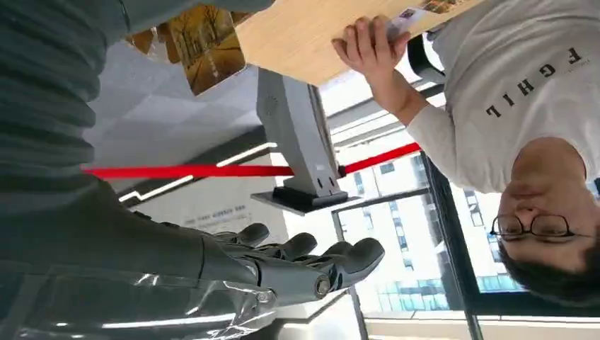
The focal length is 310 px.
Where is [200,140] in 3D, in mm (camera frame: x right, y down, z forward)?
(-1105, -348, 3365)

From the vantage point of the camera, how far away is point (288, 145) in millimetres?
1395

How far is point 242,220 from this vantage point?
140.29 inches

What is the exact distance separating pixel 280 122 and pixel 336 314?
283.2cm

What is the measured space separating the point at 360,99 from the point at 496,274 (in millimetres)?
2183

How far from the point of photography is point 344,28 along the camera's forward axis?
19.87 inches

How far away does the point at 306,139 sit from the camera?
55.71 inches

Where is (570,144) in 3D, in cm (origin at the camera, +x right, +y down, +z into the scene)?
(53.1, -5.4, 59.6)

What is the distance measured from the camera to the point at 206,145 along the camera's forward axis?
3.599 metres

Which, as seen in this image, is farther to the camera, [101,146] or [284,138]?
[101,146]

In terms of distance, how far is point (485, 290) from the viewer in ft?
9.621

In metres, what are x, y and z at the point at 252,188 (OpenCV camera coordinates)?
(-0.556, 0.189, 3.500)

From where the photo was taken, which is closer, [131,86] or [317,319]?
[131,86]

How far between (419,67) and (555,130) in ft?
1.432

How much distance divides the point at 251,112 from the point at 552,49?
8.252ft

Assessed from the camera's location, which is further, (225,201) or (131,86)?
(225,201)

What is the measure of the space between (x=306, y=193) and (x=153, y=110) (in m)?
1.688

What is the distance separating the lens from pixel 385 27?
530 mm

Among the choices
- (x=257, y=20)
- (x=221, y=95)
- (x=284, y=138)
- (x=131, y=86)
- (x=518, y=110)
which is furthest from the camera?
(x=221, y=95)

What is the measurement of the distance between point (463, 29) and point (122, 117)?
7.989ft

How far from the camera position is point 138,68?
5.977 ft

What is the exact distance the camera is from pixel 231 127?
125.87 inches

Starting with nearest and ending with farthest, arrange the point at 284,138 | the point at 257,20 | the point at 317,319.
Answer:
the point at 257,20
the point at 284,138
the point at 317,319
